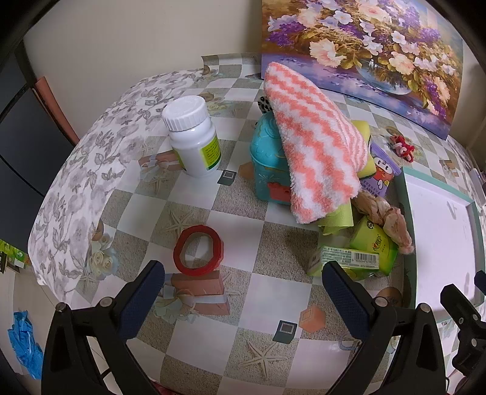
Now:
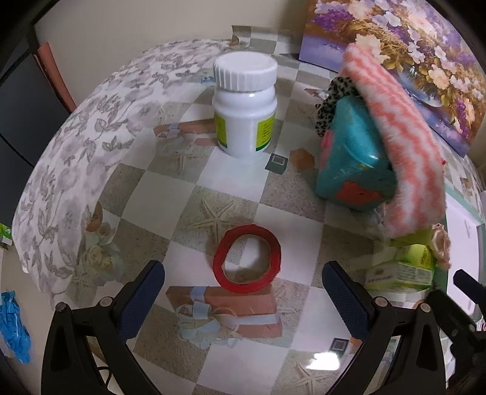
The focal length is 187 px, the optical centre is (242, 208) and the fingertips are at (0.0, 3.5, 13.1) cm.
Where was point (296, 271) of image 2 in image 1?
[240, 261]
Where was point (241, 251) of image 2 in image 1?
[196, 246]
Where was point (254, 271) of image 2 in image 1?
[204, 260]
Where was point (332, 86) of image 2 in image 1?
[260, 105]
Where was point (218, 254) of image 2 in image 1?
[176, 248]
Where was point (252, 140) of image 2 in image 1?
[203, 162]
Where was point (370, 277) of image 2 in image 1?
[310, 264]
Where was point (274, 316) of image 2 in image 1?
[222, 297]
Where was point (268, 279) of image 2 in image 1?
[212, 265]
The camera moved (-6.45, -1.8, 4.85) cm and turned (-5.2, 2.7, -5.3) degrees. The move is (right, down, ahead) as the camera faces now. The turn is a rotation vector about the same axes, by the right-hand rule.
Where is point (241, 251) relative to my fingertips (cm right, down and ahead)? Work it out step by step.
In image 1: (196, 246)
Lens distortion: small
Corrected for the turn = (196, 246) rotated by (5.2, -2.7, 5.3) degrees = (185, 224)
Disparity in x = 185 - 241 = -56 px
Pixels from centre = 185 - 242 = -57 px
Depth = (focal length * move right - pixels from centre * move ahead) / disparity = (187 * (-6.45) - (-57) * 4.85) / (-56) = (-1206.15 - (-276.45)) / (-56) = -929.7 / (-56) = 16.6 cm
Right of the camera = (x - centre x) * depth / focal length = (241 - 242) * 16.6 / 187 = -0.1 cm
Down from the camera = (y - centre y) * depth / focal length = (251 - 208) * 16.6 / 187 = 3.8 cm
From the fingertips = (right, down, depth) - fingertips = (-0.1, 3.8, 16.6) - (0.0, 3.5, 13.1) = (-0.1, 0.3, 3.5) cm
Is that point where the fingertips would close? no
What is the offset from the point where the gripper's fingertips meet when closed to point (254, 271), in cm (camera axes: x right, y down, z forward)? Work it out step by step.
In image 1: (204, 260)
Lens distortion: small
Corrected for the turn = (204, 260) rotated by (5.2, -2.7, 5.3) degrees = (192, 239)
Disparity in x = 192 - 254 = -62 px
Pixels from centre = 192 - 242 = -50 px
Depth = (focal length * move right - pixels from centre * move ahead) / disparity = (187 * (-6.45) - (-50) * 4.85) / (-62) = (-1206.15 - (-242.5)) / (-62) = -963.65 / (-62) = 15.5 cm
Right of the camera = (x - centre x) * depth / focal length = (254 - 242) * 15.5 / 187 = 1.0 cm
Down from the camera = (y - centre y) * depth / focal length = (271 - 208) * 15.5 / 187 = 5.2 cm
From the fingertips = (right, down, depth) - fingertips = (1.0, 5.2, 15.5) - (0.0, 3.5, 13.1) = (1.0, 1.7, 2.4) cm
Is that point where the fingertips would close? no
